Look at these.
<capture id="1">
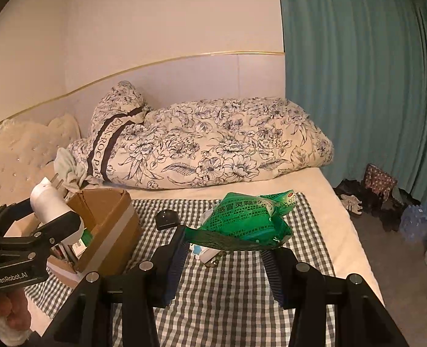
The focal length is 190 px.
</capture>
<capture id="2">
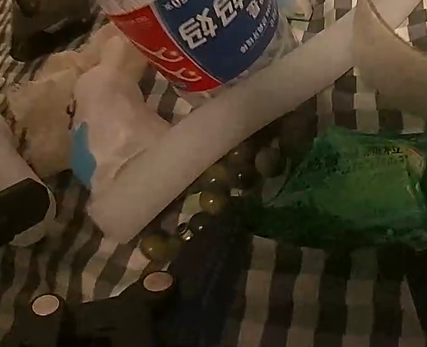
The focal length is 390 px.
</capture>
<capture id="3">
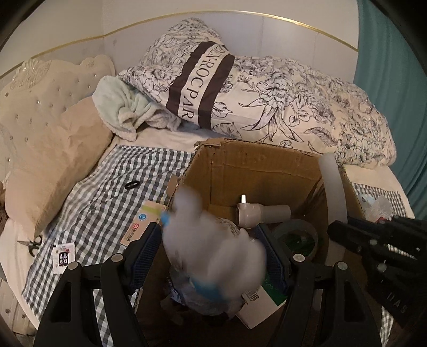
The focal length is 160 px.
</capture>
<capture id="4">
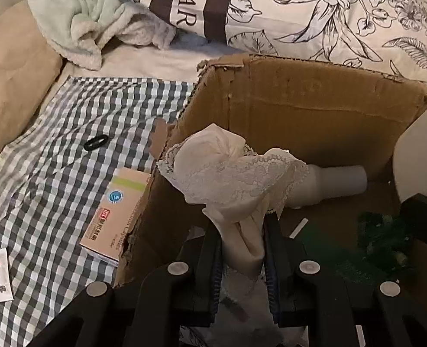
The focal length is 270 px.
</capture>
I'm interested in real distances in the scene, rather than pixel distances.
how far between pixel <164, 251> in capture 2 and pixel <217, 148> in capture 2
4.9 centimetres

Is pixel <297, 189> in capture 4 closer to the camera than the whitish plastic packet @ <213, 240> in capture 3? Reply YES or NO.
NO

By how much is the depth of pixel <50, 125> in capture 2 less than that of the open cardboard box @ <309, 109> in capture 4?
3.1 centimetres

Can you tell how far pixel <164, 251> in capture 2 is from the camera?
16.1 centimetres

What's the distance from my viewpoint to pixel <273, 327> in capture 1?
25.3 centimetres

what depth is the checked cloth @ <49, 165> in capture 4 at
32.3 centimetres

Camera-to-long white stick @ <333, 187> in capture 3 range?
11.5 centimetres

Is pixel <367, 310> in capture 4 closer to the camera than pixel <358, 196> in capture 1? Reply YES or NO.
YES

